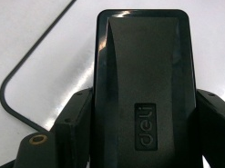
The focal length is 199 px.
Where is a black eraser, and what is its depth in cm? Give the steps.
Position in the image: (144, 104)
Endpoints: (94, 104), (195, 104)
Size in the image = 195 - 94 = 101 px
True size ≈ 4.3 cm
Depth = focal length × true size / size in the image = 199 × 4.3 / 101 = 8.5 cm
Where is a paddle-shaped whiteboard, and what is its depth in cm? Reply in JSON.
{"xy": [46, 50], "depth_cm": 15.3}
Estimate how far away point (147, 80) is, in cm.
8.5
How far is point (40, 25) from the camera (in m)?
0.165
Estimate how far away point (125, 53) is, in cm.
8.8
